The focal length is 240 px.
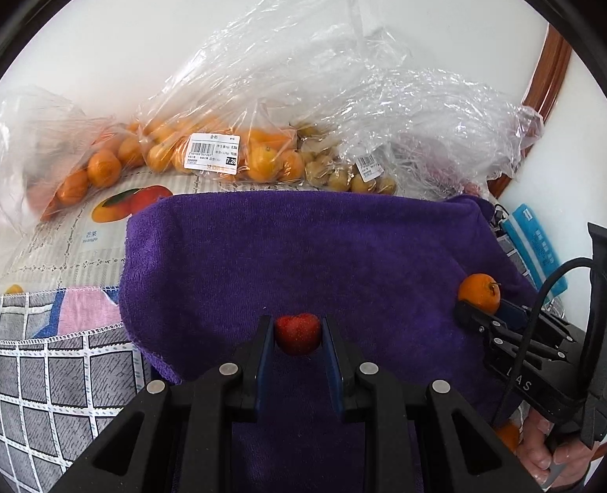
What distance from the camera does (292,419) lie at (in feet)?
0.345

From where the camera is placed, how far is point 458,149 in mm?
221

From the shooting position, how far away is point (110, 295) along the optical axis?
12.3 cm

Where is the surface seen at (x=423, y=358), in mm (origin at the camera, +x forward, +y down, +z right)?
(144, 78, 87)

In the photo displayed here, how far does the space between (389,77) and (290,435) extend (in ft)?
1.035

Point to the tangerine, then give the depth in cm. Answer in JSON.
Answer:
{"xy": [479, 295], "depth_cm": 15.8}

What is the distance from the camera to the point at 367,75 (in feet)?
0.690

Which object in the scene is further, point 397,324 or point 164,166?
point 164,166

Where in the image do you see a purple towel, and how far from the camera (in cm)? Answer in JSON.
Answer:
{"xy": [301, 248], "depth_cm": 17.8}

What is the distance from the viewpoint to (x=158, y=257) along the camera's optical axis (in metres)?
0.114

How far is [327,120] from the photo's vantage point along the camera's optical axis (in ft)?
0.765

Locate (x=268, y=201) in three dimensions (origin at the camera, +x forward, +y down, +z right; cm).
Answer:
(16.3, -3.1, -2.4)

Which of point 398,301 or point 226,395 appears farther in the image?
point 398,301

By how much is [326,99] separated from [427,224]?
169mm

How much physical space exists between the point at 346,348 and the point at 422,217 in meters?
0.184

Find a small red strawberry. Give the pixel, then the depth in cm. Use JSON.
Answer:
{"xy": [297, 335], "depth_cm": 10.9}

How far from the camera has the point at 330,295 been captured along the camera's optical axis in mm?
161

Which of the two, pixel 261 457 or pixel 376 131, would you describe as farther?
pixel 376 131

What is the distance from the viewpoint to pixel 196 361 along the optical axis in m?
0.104

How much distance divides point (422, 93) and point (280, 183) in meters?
0.178
